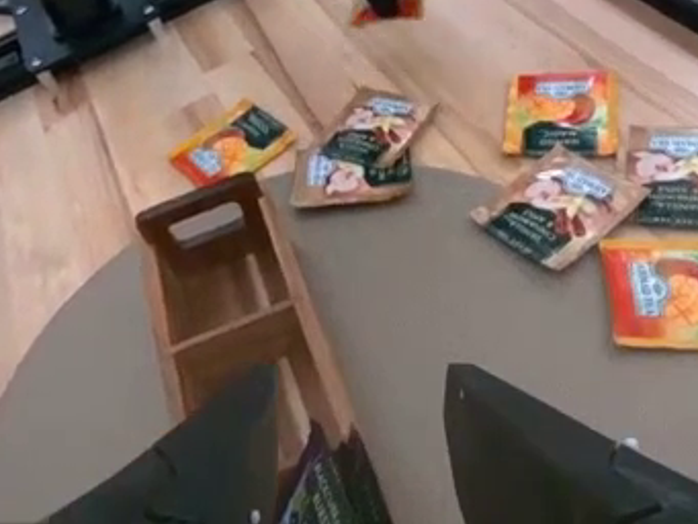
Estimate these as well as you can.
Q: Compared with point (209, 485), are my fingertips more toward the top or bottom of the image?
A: Top
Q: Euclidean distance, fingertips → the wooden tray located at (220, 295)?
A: Approximately 0.28 m
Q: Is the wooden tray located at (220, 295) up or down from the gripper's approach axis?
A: Down
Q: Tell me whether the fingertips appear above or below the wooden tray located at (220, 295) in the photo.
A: Below
